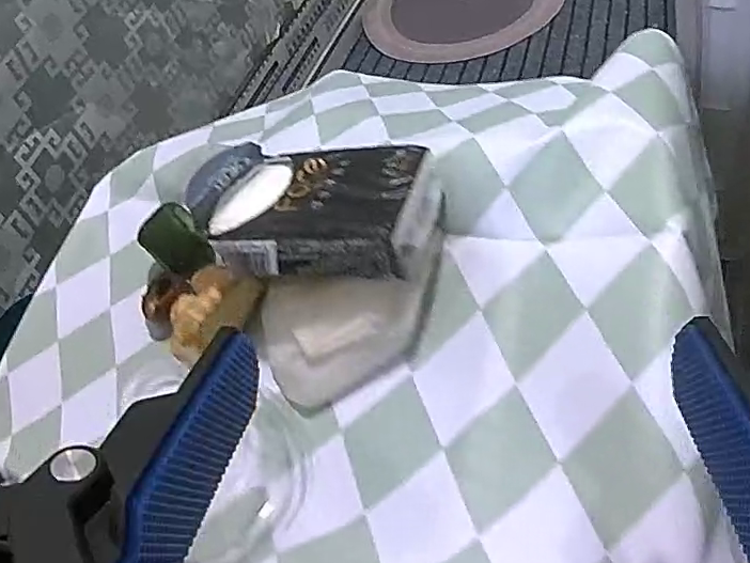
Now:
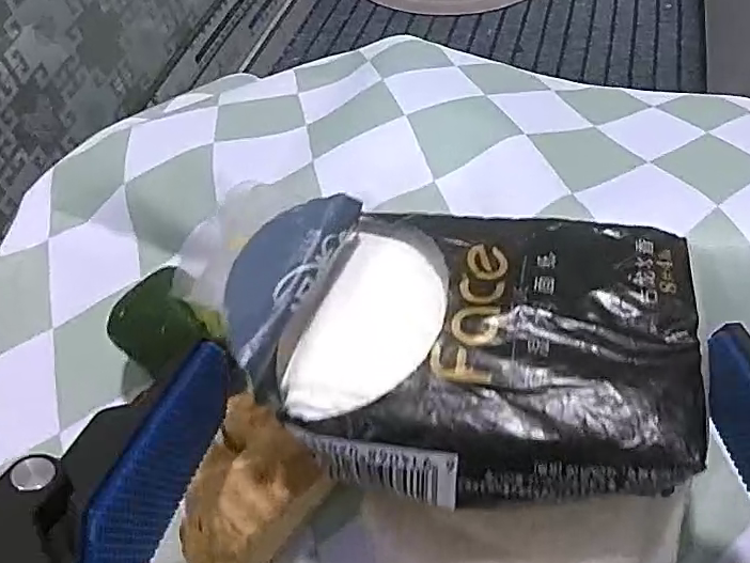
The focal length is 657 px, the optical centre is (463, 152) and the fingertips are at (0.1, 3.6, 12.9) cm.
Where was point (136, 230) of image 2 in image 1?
[160, 197]
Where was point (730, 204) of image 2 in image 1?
[483, 134]
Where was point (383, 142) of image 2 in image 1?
[298, 129]
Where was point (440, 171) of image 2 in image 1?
[325, 140]
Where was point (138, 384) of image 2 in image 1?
[156, 272]
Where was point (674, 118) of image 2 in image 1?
[497, 96]
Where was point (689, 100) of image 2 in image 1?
[520, 84]
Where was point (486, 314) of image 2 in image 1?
[306, 185]
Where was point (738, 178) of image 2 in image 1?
[501, 121]
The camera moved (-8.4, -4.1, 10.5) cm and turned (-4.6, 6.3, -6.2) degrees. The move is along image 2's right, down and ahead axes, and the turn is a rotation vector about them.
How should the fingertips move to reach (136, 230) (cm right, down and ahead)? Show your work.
In image 1: (160, 197)
Lens distortion: significant, but it mostly cancels in the depth
Without the rotation = (160, 197) rotated by (4.6, -6.3, 6.2) degrees = (67, 106)
Disparity in y = 106 - 230 = -124 px
Pixels from centre = 106 - 152 = -46 px
Depth = (focal length * move down - pixels from centre * move ahead) / disparity = (657 * (-4.1) - (-46) * 10.5) / (-124) = (-2693.7 - (-483)) / (-124) = -2210.7 / (-124) = 17.8 cm
Right of the camera ~ -9.8 cm
Down from the camera ~ 2.3 cm
Offset = (right, down, depth) - fingertips = (-9.8, 2.3, 17.8) - (0.1, 3.6, 12.9) = (-9.9, -1.3, 4.9) cm
Would closing now pinch that exact spot? no
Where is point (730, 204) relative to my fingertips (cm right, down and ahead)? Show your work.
In image 1: (483, 134)
Lens distortion: significant, but it mostly cancels in the depth
Without the rotation = (483, 134) rotated by (4.6, -6.3, 6.2) degrees = (415, 79)
Disparity in x = 415 - 730 = -315 px
Pixels from centre = 415 - 463 = -48 px
Depth = (focal length * move right - pixels from centre * move ahead) / disparity = (657 * (-8.4) - (-48) * 10.5) / (-315) = (-5518.8 - (-504)) / (-315) = -5014.8 / (-315) = 15.9 cm
Right of the camera ~ 6.9 cm
Down from the camera ~ 1.3 cm
Offset = (right, down, depth) - fingertips = (6.9, 1.3, 15.9) - (0.1, 3.6, 12.9) = (6.8, -2.3, 3.0) cm
Would closing now pinch that exact spot? no
